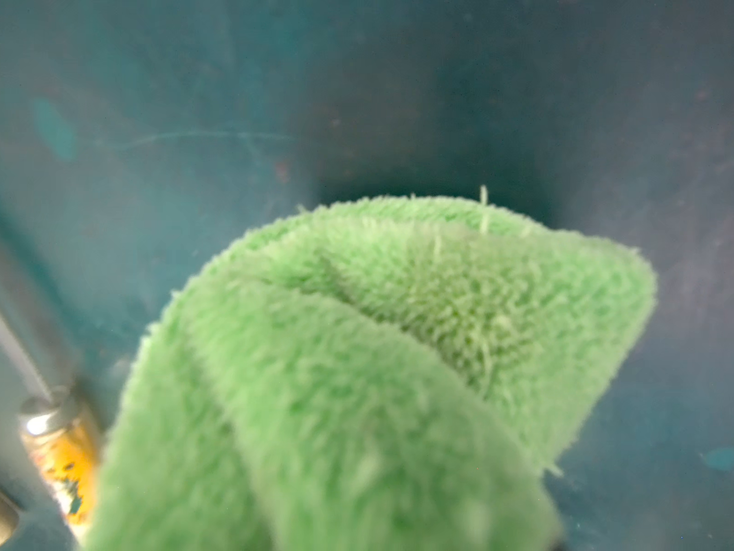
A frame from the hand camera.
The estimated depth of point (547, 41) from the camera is 59 millimeters.
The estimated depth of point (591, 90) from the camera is 60 millimeters.
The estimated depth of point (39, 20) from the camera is 83 millimeters.
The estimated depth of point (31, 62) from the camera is 88 millimeters.
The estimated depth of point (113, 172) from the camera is 98 millimeters.
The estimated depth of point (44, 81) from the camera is 90 millimeters.
